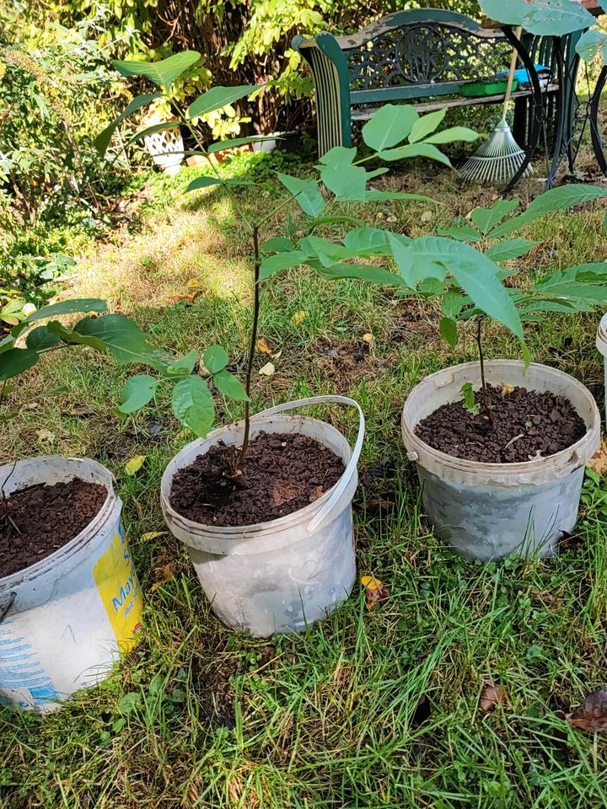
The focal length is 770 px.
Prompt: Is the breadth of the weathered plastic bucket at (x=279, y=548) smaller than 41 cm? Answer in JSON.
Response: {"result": true}

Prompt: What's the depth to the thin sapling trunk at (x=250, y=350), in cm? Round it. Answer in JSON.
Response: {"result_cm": 110}

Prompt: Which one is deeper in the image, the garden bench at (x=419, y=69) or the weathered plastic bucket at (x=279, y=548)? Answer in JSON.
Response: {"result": "garden bench"}

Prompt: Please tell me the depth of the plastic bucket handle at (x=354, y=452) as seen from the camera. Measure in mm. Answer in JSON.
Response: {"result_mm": 1099}

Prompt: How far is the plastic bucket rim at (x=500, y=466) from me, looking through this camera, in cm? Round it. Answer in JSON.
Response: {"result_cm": 114}

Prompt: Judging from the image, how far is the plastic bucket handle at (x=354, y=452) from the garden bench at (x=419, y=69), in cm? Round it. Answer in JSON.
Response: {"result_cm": 221}

